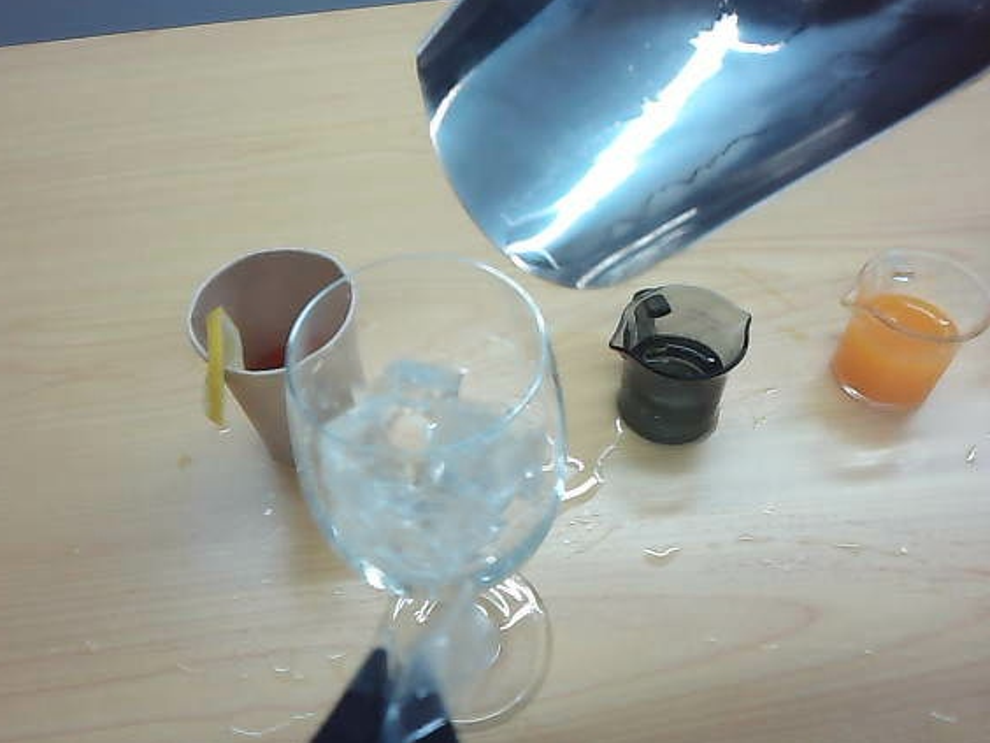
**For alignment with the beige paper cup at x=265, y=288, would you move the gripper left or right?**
Left!

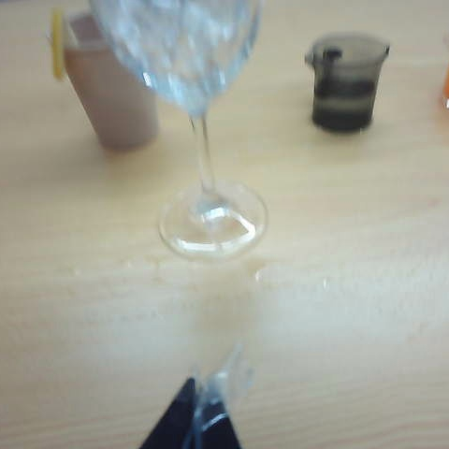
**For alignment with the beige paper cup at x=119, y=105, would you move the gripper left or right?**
Left!

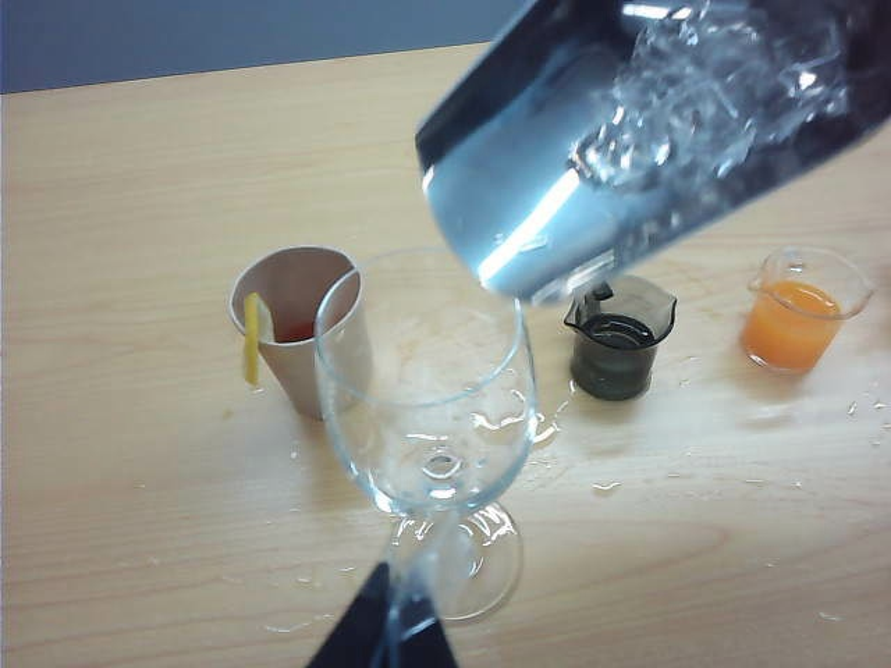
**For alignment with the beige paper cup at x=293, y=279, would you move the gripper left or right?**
Left!

